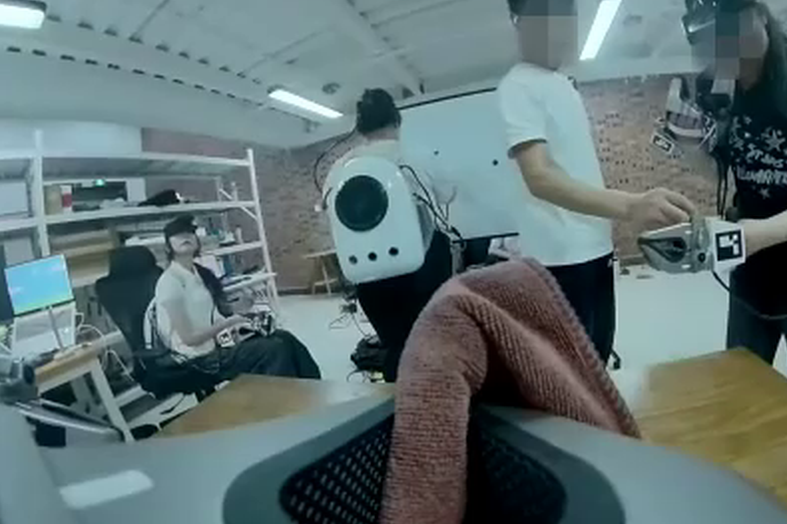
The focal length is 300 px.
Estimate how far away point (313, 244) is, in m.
4.77
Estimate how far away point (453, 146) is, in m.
1.77
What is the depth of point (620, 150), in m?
3.42
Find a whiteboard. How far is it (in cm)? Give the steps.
Pixel: (455, 136)
Endpoints: (442, 98), (483, 235)
Apparent size = √((483 − 442)² + (235 − 98)²) = 143 px
Physical size ≈ 89.5 cm
Depth = focal length × physical size ÷ apparent size = 300 × 89.5 ÷ 143 = 187.8 cm
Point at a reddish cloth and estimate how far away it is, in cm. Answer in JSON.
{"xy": [499, 335], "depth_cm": 9.3}
